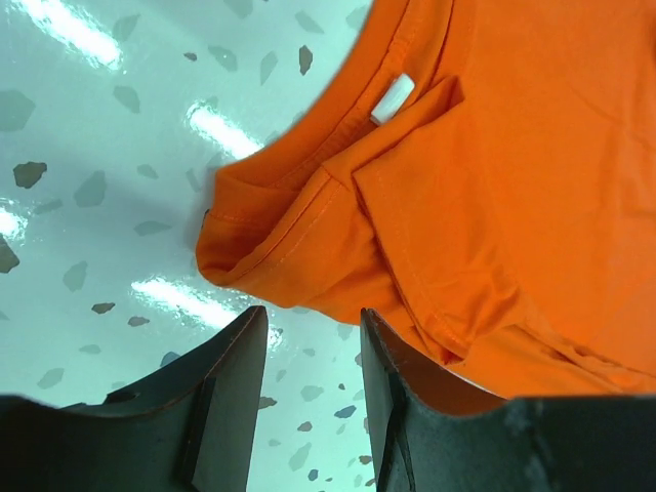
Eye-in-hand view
Query: How deep is the orange cloth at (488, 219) relative to the fingertips, in the gripper's pointing direction?
1: 5.9 cm
2: 10.5 cm
Result: 2
Query: What's the sideways correction so the jaws line up with the orange cloth?
1: right 10.8 cm
2: left 10.8 cm
Result: 1
